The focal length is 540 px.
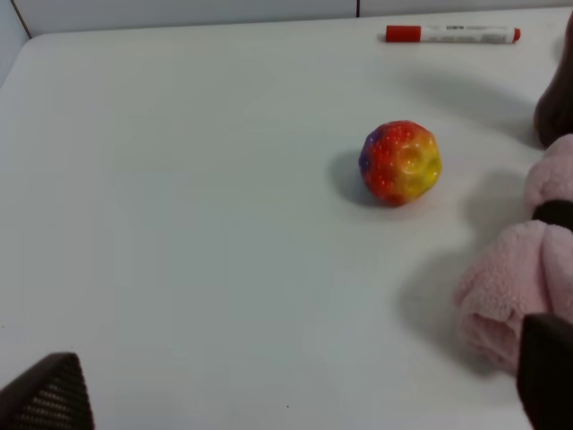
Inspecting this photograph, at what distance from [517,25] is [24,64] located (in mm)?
573

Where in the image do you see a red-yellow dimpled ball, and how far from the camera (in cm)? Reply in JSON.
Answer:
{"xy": [400, 163], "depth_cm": 42.9}

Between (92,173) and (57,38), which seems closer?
(92,173)

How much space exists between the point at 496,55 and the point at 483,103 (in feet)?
0.281

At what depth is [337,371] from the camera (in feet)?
1.215

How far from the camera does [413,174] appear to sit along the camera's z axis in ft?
1.416

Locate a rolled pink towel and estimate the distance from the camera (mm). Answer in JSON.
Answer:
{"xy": [515, 290], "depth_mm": 345}

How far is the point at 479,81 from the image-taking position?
1.877ft

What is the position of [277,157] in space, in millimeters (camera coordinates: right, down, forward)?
(-7, -50, 514)

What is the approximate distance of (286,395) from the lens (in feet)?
1.186

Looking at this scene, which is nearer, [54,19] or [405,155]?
[405,155]

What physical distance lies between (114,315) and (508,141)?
1.244 feet

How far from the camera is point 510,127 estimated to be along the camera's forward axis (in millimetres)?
525

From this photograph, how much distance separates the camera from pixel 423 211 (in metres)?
0.461

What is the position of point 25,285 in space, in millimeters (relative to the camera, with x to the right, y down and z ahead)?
(-204, 59, 432)

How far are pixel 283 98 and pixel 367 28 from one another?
0.160m

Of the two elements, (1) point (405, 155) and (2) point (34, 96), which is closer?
(1) point (405, 155)

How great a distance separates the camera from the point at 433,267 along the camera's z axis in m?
0.423

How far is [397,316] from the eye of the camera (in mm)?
396

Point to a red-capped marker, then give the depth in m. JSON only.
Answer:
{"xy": [452, 34], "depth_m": 0.613}
